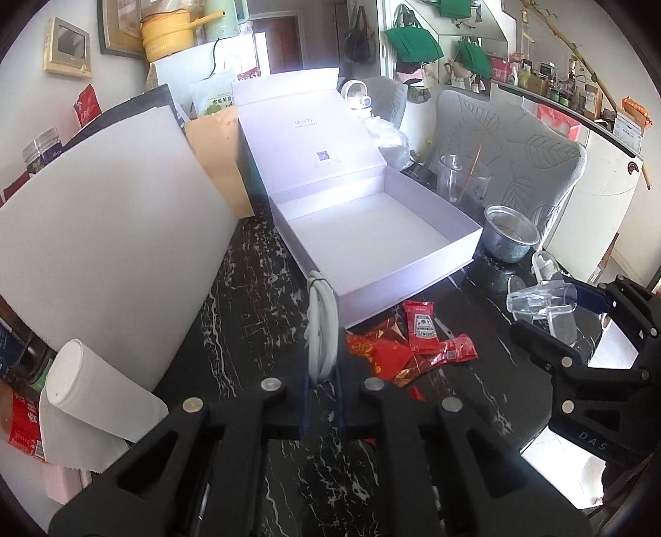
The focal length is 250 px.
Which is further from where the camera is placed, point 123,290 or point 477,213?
point 477,213

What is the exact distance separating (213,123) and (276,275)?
9.81 inches

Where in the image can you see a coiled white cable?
(319, 326)

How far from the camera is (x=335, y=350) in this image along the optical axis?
0.09 m

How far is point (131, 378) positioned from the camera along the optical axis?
18.5 centimetres

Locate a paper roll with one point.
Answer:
(95, 397)

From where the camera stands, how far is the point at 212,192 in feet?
1.22

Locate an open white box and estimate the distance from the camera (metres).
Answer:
[372,236], 0.372 metres

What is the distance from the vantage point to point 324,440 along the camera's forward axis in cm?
18.5

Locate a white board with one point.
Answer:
(103,231)

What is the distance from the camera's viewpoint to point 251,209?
16.65 inches

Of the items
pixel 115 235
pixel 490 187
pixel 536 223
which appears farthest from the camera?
pixel 490 187

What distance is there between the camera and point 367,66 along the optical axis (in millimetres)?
1790

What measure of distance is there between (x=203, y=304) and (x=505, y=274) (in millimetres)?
424

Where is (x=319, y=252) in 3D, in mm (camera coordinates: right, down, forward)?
(-3, -19, 356)

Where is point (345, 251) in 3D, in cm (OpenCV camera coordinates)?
(3.3, -1.9, 35.2)

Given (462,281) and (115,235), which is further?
(462,281)

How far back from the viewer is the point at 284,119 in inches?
16.21

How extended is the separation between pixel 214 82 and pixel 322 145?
489 mm

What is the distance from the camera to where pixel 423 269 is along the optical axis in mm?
266

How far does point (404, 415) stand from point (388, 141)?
0.49 metres
